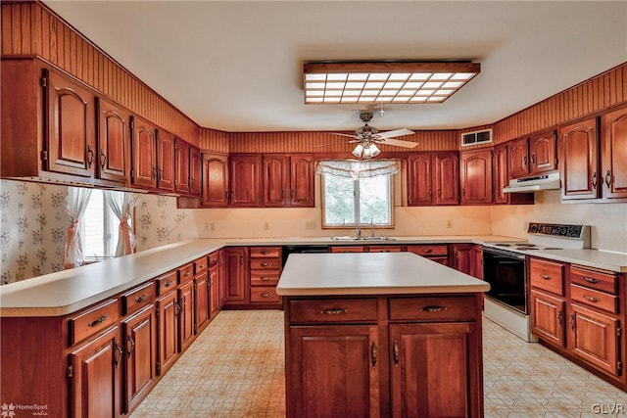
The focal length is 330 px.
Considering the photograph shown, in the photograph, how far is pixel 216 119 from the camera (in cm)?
416

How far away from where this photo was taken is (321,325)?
5.93 feet

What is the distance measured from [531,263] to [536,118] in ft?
5.38

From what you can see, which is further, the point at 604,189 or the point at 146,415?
the point at 604,189

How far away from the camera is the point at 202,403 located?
2.32m

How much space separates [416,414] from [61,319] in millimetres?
1870

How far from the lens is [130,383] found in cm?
210

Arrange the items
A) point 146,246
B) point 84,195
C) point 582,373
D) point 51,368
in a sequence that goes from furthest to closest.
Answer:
point 146,246 > point 84,195 > point 582,373 > point 51,368

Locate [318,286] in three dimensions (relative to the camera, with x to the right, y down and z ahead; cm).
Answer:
(3, 42, 178)

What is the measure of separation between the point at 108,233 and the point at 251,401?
10.9 feet

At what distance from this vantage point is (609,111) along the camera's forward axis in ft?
9.05

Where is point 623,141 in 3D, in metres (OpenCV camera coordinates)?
(2.50, -0.54, 2.65)

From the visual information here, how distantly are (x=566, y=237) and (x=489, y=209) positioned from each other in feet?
5.27

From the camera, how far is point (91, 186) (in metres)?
2.35

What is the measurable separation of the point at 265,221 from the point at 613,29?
4.18 meters

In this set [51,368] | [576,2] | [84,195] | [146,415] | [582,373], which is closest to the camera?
[51,368]

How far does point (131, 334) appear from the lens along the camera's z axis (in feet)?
6.90

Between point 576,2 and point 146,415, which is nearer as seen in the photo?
point 576,2

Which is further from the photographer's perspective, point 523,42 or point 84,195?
point 84,195

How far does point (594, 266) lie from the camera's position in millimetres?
2557

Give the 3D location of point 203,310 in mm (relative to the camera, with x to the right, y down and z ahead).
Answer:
(-1219, 1127, 3641)

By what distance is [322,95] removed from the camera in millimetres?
3014

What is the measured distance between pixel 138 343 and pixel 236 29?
2.14m
